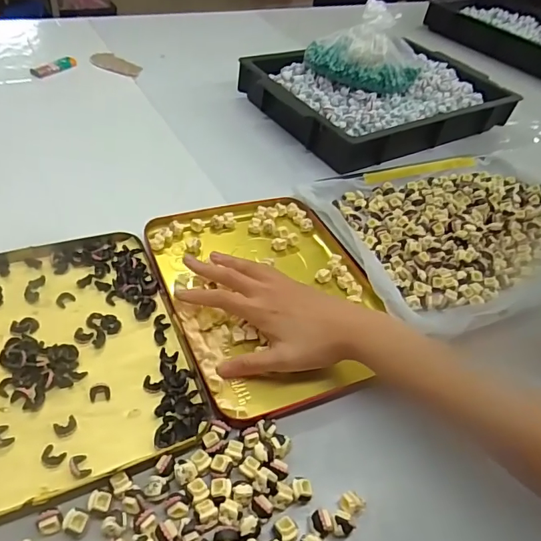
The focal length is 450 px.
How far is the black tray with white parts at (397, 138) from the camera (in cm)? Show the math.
Endpoints: (267, 115), (521, 96)
Physical size ≈ 42.1 cm
Size in pixels = √((521 − 267)² + (115 − 96)²) = 255 px
Depth = focal length × physical size ÷ size in pixels = 450 × 42.1 ÷ 255 = 74.3 cm
